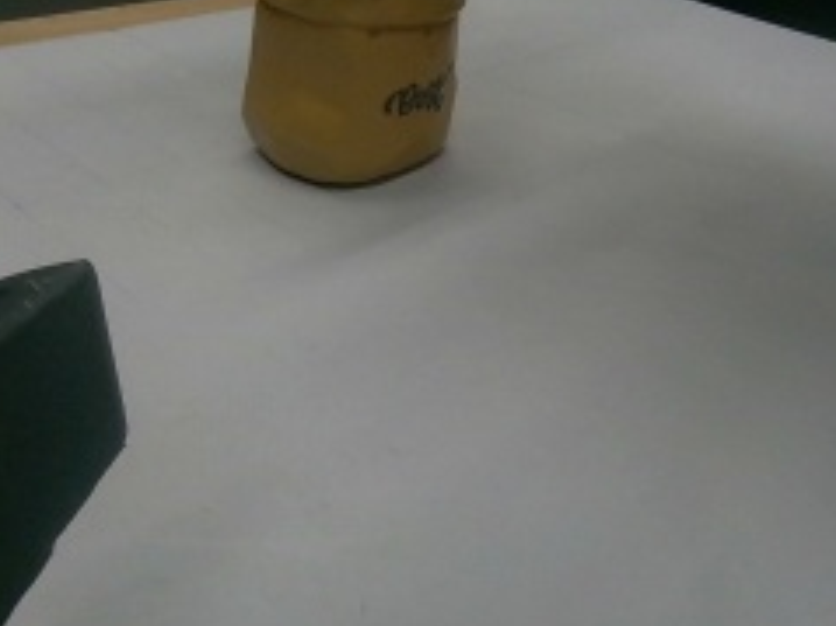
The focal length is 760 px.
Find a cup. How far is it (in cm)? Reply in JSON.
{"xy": [355, 64], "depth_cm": 26.1}
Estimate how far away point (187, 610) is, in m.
0.147
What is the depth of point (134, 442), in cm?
18.0
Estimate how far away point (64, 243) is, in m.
0.242
